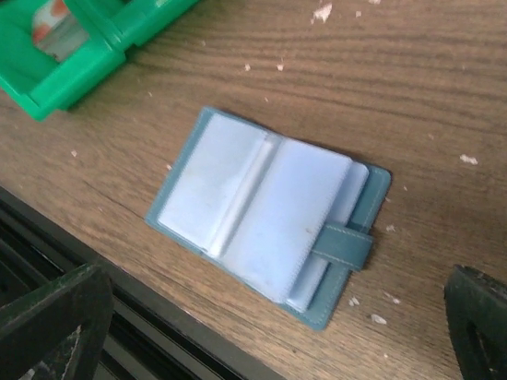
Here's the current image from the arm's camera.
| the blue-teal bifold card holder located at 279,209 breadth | 3.8 inches |
